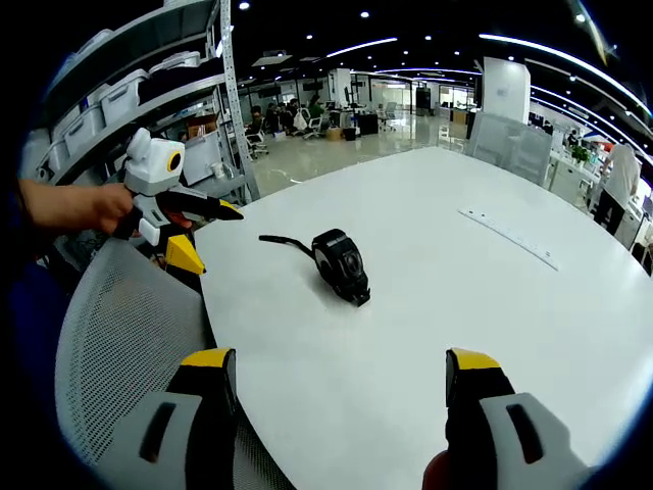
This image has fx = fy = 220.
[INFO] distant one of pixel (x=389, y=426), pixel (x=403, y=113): pixel (x=403, y=113)
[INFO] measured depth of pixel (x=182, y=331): 244 mm
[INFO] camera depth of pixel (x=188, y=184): 1023 mm
